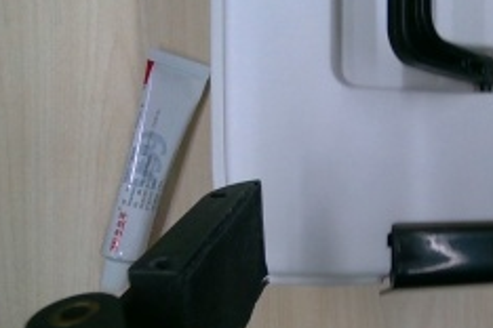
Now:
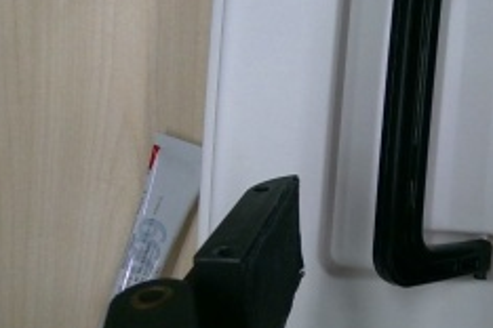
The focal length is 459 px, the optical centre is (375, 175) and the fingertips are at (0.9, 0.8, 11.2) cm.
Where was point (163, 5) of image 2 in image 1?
out of view
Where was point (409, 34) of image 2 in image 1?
out of view
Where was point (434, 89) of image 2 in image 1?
out of view
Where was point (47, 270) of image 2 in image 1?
[46, 190]
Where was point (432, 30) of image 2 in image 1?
out of view
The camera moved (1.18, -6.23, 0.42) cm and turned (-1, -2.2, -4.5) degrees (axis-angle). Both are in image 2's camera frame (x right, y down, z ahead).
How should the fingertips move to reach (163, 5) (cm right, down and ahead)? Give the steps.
In image 1: out of view, so can't triangulate
Depth ≈ 26.0 cm
Right of the camera ≈ -12.1 cm
Down from the camera ≈ -9.8 cm
Offset = (right, down, depth) - fingertips = (-12.1, -9.8, 26.0) - (0.9, 0.8, 11.2) = (-13.0, -10.6, 14.8) cm
Between the fingers? no
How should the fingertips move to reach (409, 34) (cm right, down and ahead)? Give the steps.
In image 1: out of view, so can't triangulate
Depth ≈ 11.9 cm
Right of the camera = (x - centre x) × depth / focal length = (409 - 375) × 11.9 / 459 = 0.9 cm
Down from the camera = (y - centre y) × depth / focal length = (34 - 175) × 11.9 / 459 = -3.7 cm
Offset = (right, down, depth) - fingertips = (0.9, -3.7, 11.9) - (0.9, 0.8, 11.2) = (0.0, -4.5, 0.7) cm
Between the fingers? no
